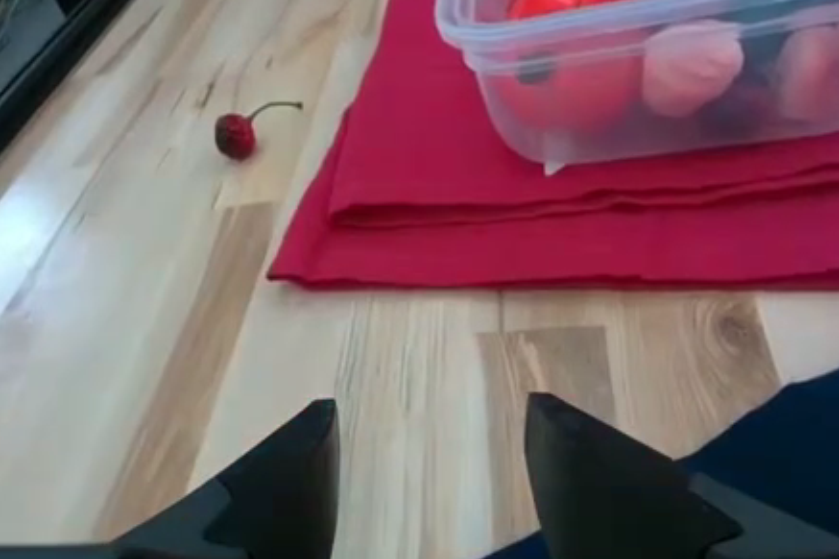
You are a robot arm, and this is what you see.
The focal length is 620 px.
Looking down the gripper's axis, how far ahead of the tips is the stem (cm)? Answer in JSON.
Answer: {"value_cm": 27.2}
Sideways and up-down adjustment to point the claw at the stem (cm)? Answer in JSON. Positive means right and up.
Answer: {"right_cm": -6.4, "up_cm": 4.8}
